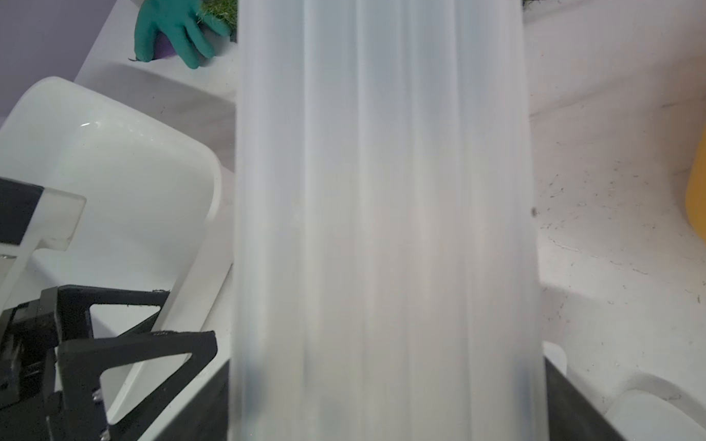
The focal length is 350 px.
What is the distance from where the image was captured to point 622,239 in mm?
252

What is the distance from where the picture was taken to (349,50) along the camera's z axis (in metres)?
0.082

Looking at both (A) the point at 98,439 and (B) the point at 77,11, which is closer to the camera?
(A) the point at 98,439

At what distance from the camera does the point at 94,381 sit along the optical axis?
0.643 ft

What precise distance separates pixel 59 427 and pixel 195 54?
0.382 metres

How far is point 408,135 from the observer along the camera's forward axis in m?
0.081

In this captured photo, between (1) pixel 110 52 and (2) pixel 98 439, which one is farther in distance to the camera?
(1) pixel 110 52

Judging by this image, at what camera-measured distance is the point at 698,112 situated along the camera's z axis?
243mm

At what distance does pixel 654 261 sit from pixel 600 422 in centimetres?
24.7

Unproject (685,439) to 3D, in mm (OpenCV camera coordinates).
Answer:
(219, 133, 224)

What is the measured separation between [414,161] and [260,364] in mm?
55

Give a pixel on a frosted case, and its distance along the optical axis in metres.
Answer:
(382, 170), 0.081 metres

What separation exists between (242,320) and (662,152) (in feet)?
1.067

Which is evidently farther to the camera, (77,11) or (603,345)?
(77,11)

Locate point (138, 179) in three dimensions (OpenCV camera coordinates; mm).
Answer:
(-263, -50, 452)

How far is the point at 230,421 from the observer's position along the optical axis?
8.3cm

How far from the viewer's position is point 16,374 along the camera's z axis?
7.74 inches

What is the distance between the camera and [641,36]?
266 mm
